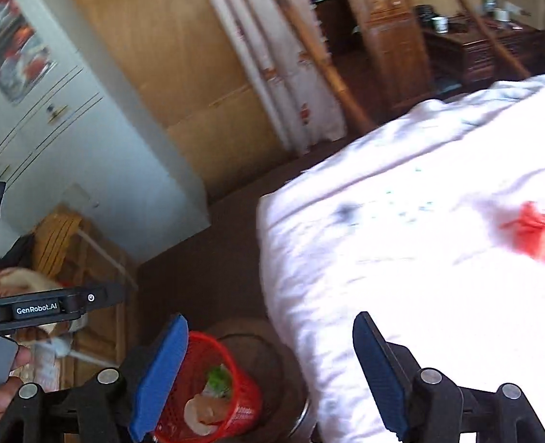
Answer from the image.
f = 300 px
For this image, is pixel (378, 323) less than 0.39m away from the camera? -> Yep.
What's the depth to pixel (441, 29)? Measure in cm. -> About 124.4cm.
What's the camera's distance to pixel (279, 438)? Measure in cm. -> About 47.8cm.
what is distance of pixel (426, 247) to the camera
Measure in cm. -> About 22.2cm.
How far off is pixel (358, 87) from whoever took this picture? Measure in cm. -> About 212.9cm.
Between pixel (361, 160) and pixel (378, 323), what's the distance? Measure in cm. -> About 17.1cm.
